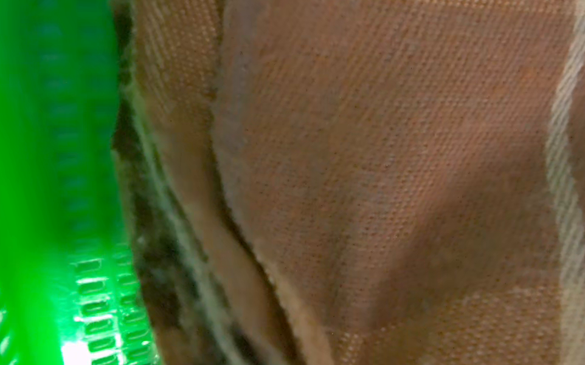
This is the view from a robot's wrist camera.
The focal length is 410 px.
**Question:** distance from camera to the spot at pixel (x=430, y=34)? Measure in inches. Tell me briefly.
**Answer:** Estimated at 3.4 in.

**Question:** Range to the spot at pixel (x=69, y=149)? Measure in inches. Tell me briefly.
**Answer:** 4.9 in.

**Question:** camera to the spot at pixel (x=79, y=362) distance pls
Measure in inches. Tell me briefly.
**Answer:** It's roughly 5.2 in from the lens.

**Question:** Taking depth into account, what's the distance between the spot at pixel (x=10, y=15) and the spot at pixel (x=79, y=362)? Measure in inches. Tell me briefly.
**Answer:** 3.9 in

